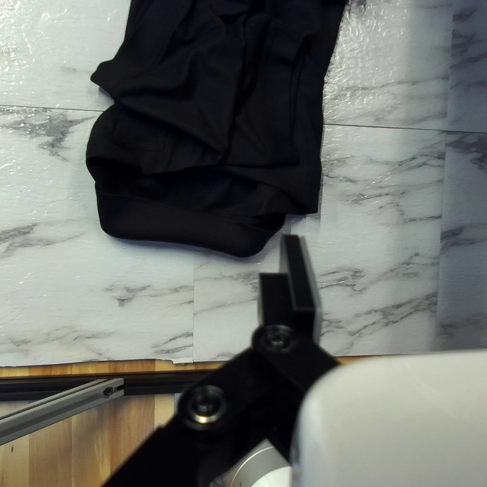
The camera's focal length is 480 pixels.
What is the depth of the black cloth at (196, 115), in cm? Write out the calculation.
Physical size ≈ 22.9 cm
Edge pixels: (113, 105), (321, 132)
Size in the image = √((321 - 113)² + (132 - 105)²) = 210 px
Depth = focal length × physical size / size in the image = 480 × 22.9 / 210 = 52.3 cm
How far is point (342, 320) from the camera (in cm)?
57.7
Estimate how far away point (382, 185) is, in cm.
57.4
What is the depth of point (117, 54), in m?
0.493
